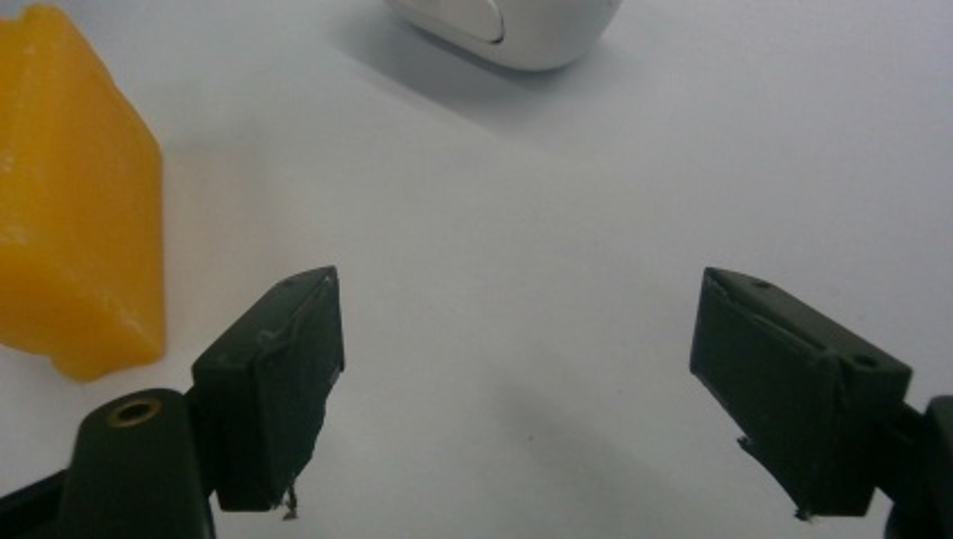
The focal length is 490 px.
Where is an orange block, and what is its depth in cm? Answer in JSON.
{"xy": [82, 160], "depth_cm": 14.5}
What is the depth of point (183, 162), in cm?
21.1
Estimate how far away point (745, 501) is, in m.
0.138
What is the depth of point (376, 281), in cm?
17.8
